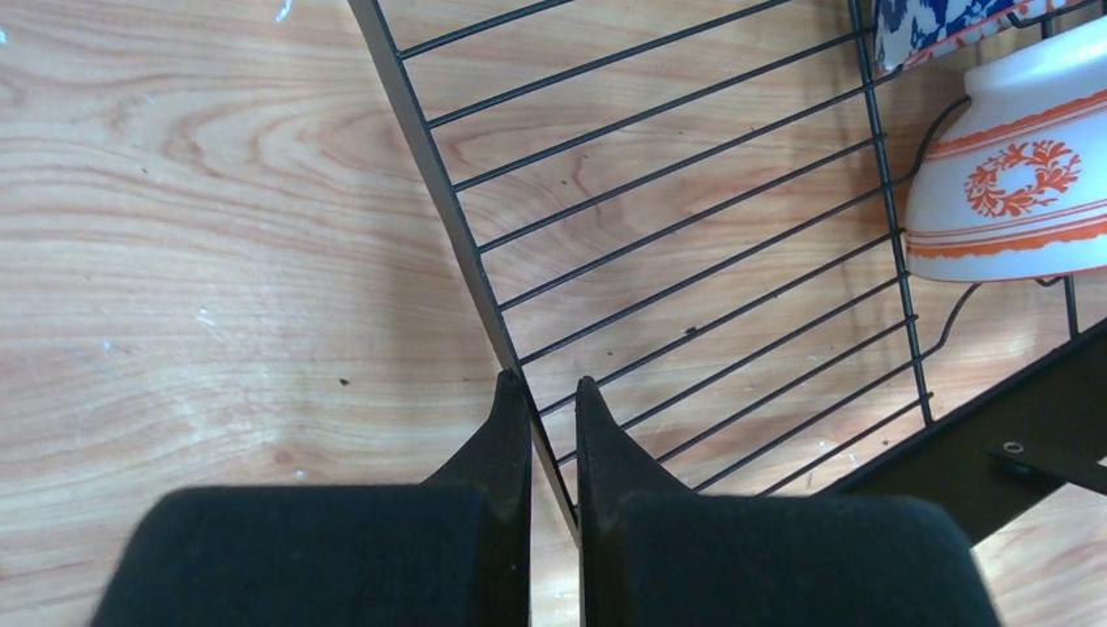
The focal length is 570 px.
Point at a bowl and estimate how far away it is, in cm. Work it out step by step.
Position in the image: (1008, 188)
Edges: (1005, 58), (1005, 278)
Span in pixels = 278 - 58 = 220 px
Actual span ~ 6.5 cm
Depth = focal length * actual span / span in pixels = 570 * 6.5 / 220 = 16.8 cm
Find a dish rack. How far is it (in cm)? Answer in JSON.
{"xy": [393, 58], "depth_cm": 15.8}
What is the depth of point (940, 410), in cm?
26.3
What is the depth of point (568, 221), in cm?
18.9
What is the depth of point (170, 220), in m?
0.15
